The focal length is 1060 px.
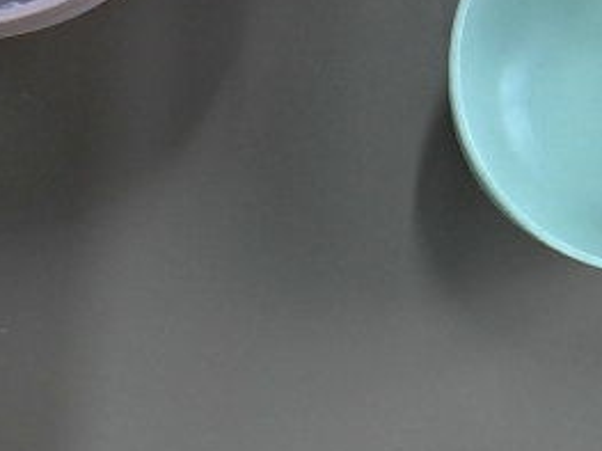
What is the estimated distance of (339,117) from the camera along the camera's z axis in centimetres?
40.7

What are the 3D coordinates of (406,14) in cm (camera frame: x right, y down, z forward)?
(3.9, -7.8, 41.4)

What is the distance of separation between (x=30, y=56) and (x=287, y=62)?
0.096 meters

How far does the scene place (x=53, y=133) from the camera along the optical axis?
39.7 centimetres

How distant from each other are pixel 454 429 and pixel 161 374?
4.41 inches

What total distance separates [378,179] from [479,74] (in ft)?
0.172

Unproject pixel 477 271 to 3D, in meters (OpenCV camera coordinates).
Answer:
(0.066, 0.018, 0.406)

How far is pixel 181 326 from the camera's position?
0.394m

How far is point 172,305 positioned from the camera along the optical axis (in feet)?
1.293

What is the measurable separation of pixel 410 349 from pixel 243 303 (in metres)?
0.065

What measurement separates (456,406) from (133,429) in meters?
0.122

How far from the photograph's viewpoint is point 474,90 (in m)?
0.379

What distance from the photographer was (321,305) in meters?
0.399

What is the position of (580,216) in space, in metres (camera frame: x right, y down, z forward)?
(0.100, -0.003, 0.394)

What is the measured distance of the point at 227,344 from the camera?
0.394 m

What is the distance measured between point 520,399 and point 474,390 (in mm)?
17

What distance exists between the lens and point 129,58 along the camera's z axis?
1.322ft

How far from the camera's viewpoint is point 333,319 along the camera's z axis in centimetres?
39.9
